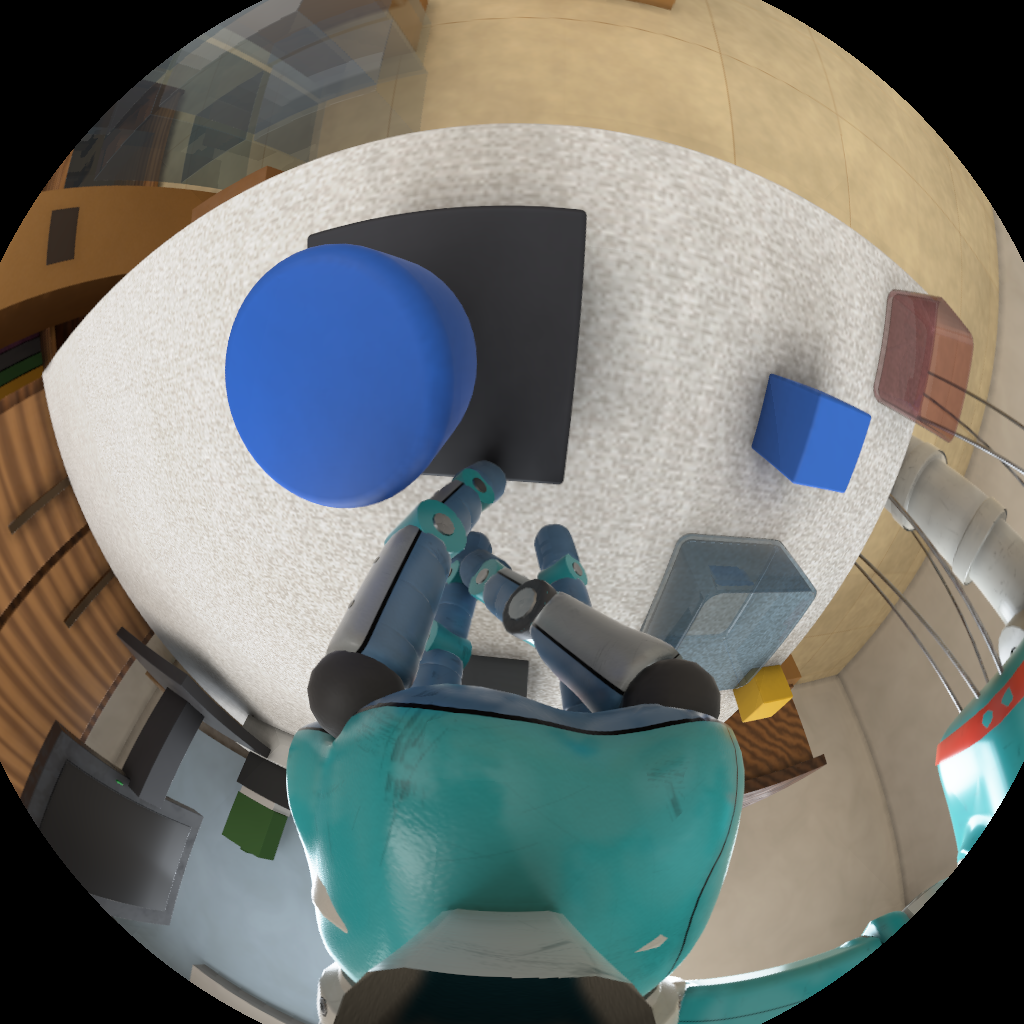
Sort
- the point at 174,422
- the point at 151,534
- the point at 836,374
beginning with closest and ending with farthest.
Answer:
the point at 836,374
the point at 174,422
the point at 151,534

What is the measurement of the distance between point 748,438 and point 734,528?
0.07 metres

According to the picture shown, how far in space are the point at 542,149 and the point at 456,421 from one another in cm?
17.3

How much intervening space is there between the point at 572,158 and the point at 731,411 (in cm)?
16.7

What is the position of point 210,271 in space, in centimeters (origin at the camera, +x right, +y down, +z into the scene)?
(-21.7, -17.3, 13.3)

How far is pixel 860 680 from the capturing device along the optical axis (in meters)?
1.43

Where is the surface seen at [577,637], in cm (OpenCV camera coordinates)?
(1.2, 2.3, 5.9)

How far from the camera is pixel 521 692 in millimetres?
274

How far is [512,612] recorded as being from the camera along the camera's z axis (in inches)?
3.11

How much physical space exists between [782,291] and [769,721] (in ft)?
2.90

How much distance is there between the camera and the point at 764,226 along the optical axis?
10.5 cm

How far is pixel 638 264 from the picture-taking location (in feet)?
0.44

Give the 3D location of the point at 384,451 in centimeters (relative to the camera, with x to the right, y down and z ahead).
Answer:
(-2.1, -1.0, 5.3)

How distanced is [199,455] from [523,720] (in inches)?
13.64

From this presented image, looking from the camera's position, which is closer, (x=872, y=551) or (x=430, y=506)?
(x=430, y=506)

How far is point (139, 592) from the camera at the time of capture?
411 millimetres

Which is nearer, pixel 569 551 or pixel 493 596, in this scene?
pixel 493 596

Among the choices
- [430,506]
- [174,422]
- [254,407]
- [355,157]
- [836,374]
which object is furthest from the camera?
[174,422]

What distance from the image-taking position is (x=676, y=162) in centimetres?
9.6

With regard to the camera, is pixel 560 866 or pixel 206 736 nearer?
pixel 560 866

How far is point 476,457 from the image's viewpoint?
0.12 m

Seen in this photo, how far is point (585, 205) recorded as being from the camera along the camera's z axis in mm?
120

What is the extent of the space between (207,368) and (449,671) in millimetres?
280
